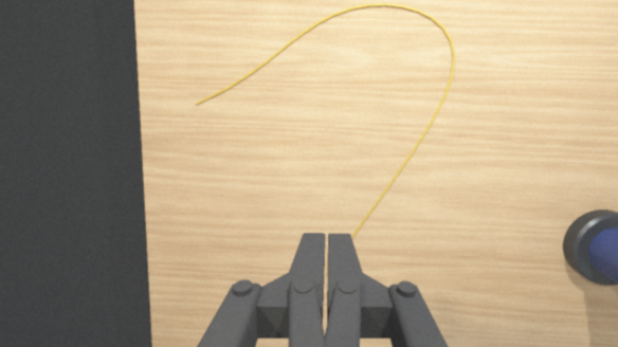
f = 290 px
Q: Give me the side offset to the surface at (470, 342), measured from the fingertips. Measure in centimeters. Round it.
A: 19 right
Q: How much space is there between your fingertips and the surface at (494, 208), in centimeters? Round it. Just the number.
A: 33
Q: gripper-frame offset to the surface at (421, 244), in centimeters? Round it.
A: 12 right, 14 down, 24 forward
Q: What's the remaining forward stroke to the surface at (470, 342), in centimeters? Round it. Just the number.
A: 22
